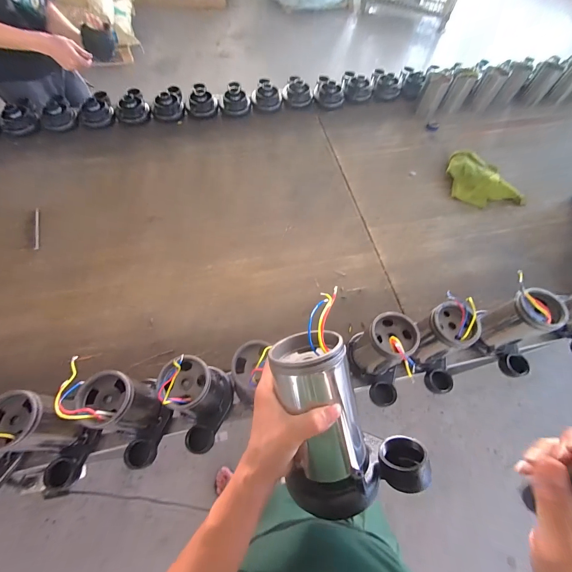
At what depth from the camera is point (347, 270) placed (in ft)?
2.692

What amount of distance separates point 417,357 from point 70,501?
4.991ft

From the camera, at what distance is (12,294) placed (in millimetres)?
719

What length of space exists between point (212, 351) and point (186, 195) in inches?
21.51

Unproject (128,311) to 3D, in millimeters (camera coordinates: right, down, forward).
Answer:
(-418, 68, 759)

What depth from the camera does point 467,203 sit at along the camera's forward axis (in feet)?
3.271

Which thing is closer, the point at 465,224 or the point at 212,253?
the point at 212,253

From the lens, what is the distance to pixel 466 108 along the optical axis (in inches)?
49.98

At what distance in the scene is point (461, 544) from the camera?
3.924 feet

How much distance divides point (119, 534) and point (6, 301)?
43.83 inches

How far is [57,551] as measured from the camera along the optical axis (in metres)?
1.166

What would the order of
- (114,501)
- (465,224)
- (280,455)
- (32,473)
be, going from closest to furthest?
(280,455) → (32,473) → (465,224) → (114,501)

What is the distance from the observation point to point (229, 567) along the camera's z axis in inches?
11.83

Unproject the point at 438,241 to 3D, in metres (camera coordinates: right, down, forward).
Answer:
(0.483, -0.140, 0.903)

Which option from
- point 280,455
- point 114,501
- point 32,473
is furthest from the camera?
point 114,501

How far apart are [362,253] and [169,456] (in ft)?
4.016

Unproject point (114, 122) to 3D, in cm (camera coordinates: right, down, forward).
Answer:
(-65.0, -62.1, 108.7)

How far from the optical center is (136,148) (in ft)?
3.409

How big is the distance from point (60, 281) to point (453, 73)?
1.586m

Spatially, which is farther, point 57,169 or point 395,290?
point 57,169

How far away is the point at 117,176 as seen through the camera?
0.980 meters

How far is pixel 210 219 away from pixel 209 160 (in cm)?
29.1

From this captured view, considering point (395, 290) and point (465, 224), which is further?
point (465, 224)
